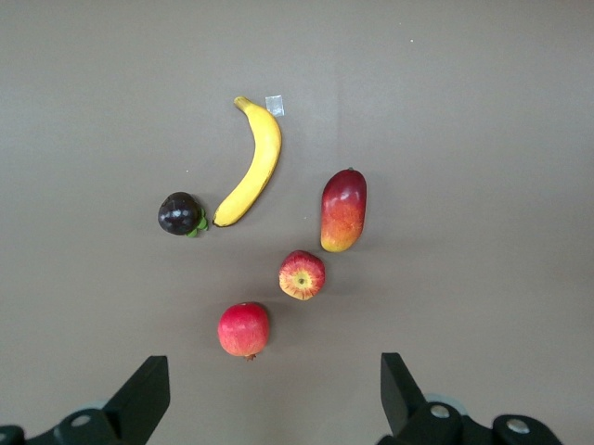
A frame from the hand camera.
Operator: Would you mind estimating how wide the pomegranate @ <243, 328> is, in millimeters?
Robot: roughly 77 mm
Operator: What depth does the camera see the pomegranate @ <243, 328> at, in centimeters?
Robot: roughly 52.2 cm
